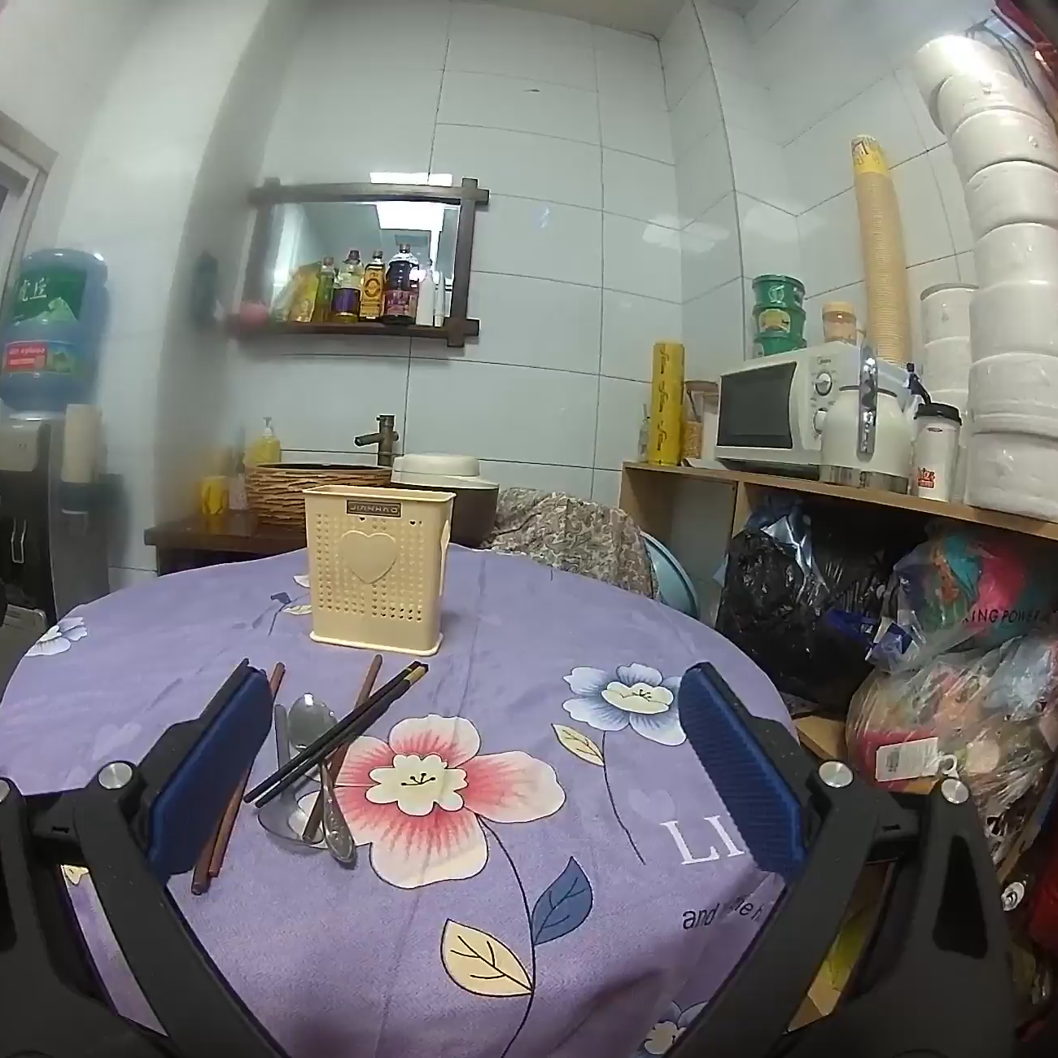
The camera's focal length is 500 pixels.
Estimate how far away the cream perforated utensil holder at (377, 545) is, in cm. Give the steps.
Physical size ≈ 13.2 cm
Edge pixels: (309, 561), (443, 574)
Apparent size = sqrt((443 - 309)^2 + (574 - 561)^2) = 135 px
Depth = focal length * physical size / apparent size = 500 * 13.2 / 135 = 48.9 cm
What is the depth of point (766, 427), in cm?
94.7
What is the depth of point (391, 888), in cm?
19.0
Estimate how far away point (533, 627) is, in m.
0.562
